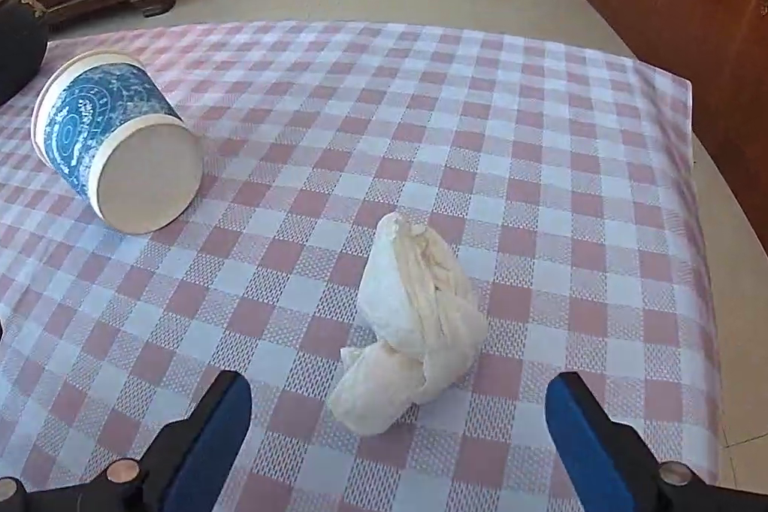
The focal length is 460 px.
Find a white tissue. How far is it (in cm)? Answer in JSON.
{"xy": [422, 313], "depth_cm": 11.7}
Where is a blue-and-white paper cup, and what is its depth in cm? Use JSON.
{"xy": [105, 127], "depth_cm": 14.9}
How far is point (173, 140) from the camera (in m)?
0.164
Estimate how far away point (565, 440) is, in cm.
9.6
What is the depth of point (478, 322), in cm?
12.7
